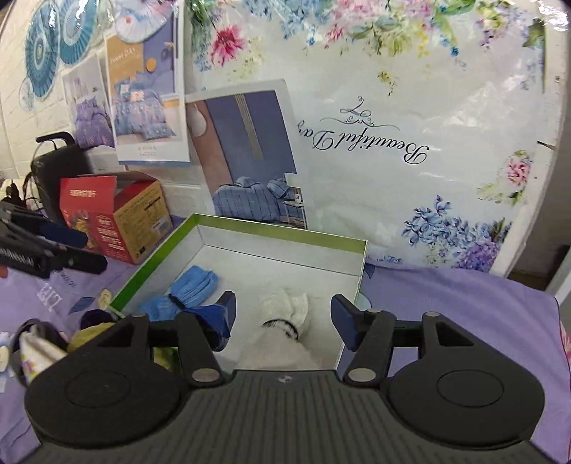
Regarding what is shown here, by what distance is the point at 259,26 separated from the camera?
0.835ft

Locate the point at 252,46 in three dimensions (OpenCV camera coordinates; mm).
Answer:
(-42, -234, 273)

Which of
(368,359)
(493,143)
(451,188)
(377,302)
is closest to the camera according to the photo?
(368,359)

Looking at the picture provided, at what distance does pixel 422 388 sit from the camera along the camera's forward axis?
0.154 feet

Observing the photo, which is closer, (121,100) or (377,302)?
(377,302)

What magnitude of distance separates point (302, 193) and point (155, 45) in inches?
13.14

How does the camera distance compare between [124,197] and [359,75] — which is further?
[124,197]

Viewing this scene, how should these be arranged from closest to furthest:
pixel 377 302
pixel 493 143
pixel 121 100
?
pixel 493 143 < pixel 377 302 < pixel 121 100

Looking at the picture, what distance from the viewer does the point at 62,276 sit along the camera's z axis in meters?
0.397

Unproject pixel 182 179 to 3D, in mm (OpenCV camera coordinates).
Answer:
(-189, -97, 452)

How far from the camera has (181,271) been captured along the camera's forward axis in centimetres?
40.8

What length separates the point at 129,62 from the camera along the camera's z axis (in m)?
0.326

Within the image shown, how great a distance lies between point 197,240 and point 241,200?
0.104m

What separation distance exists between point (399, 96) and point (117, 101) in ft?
1.530

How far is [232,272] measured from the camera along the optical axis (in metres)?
0.401

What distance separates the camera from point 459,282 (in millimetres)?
316

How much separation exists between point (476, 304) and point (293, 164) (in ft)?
1.046

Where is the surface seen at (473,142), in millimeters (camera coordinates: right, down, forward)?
(221, -106, 243)

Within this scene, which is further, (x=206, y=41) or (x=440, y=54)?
(x=206, y=41)

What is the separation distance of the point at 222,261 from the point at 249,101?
0.828ft

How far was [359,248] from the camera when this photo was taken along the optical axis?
338 mm

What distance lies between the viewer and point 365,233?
0.366 meters

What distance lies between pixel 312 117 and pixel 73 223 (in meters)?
0.521
